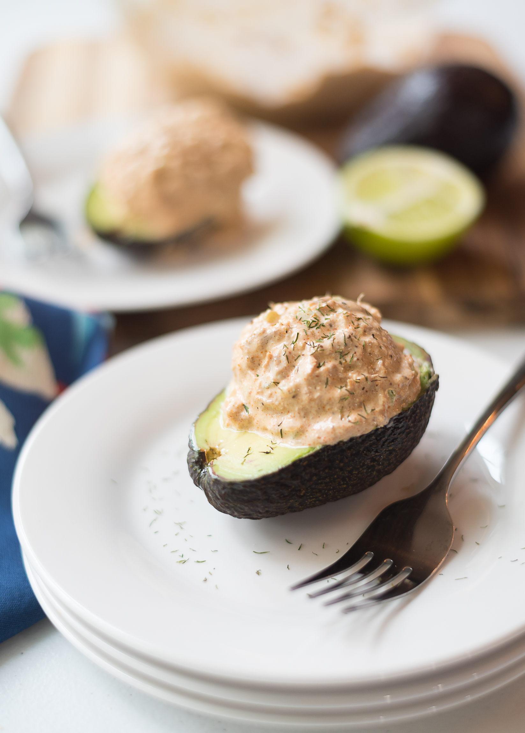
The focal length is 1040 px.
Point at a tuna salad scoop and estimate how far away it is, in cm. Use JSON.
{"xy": [317, 373], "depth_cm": 40.5}
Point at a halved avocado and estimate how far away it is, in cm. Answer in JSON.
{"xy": [306, 468], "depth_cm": 39.6}
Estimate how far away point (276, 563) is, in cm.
40.3
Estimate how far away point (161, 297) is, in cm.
60.7
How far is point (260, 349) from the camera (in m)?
0.420
